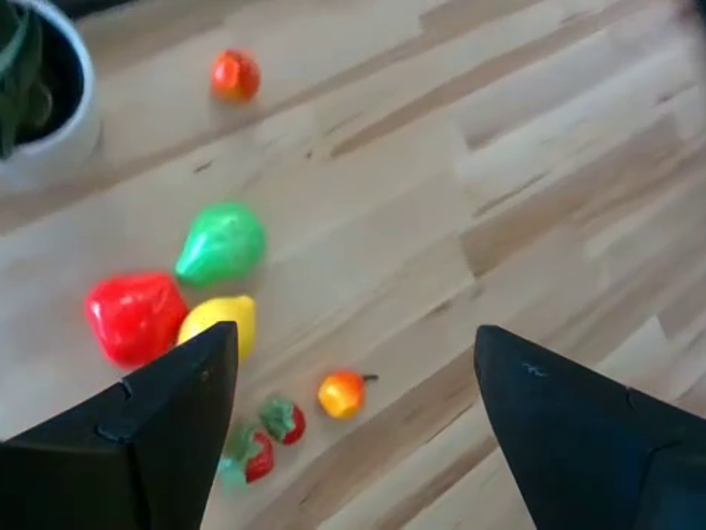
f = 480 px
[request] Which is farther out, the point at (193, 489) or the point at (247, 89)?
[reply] The farther one is the point at (247, 89).
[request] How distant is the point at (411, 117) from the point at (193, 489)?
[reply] I get 33.4 cm.
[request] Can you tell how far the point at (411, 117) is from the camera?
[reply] I'd estimate 36.7 cm.
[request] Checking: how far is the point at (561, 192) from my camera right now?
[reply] Approximately 43.2 cm.
